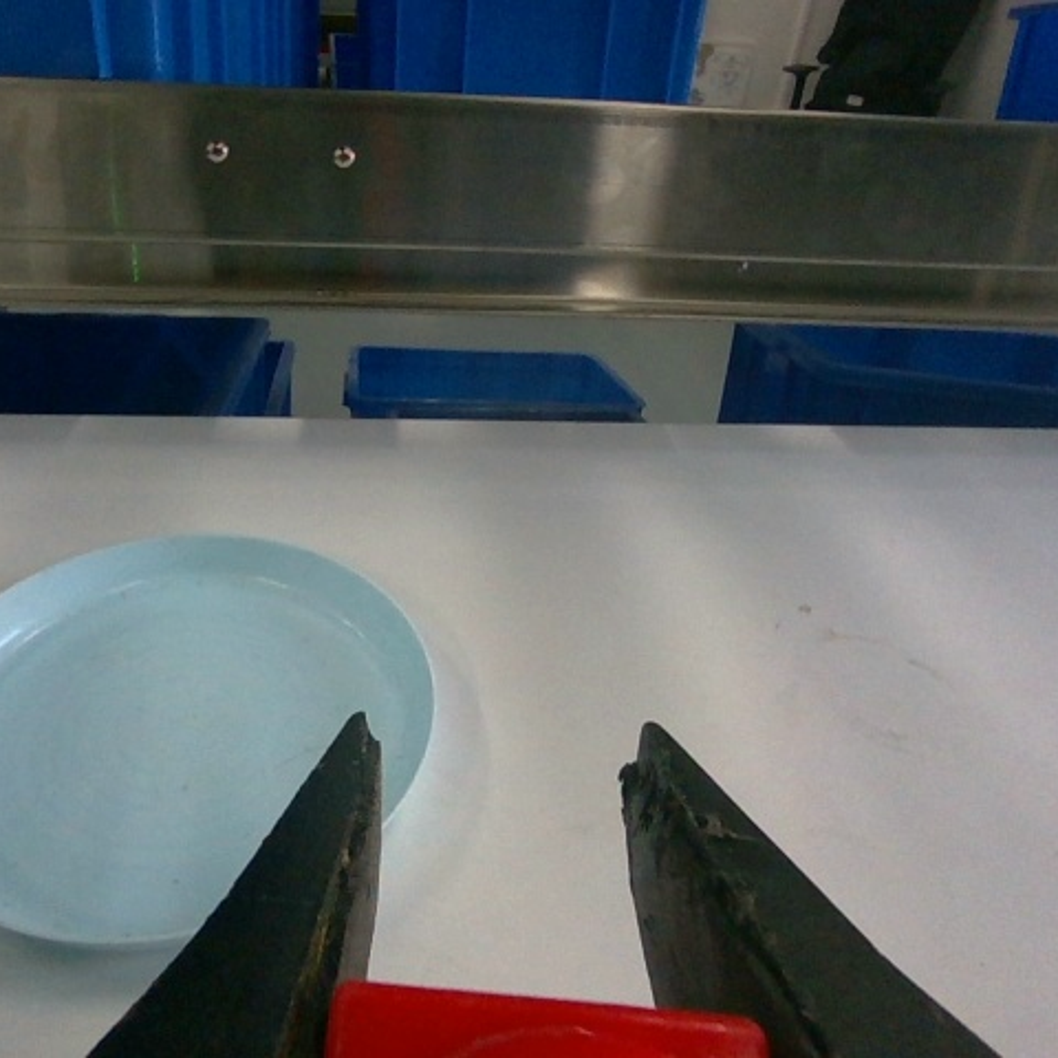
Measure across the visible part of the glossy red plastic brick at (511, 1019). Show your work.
Real size ≈ 3.2 cm
Edge pixels: (331, 1019), (748, 1019)
Size in pixels = 748 − 331 = 417 px
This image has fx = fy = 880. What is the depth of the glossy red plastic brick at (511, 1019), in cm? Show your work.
Distance from the camera = focal length × real size / size in pixels = 880 × 3.2 / 417 = 6.8 cm
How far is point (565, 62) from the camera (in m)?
0.656
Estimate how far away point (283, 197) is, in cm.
42.1
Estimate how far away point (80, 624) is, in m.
0.354
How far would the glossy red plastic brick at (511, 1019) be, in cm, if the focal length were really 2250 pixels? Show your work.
Distance from the camera = focal length × real size / size in pixels = 2250 × 3.2 / 417 = 17.3 cm
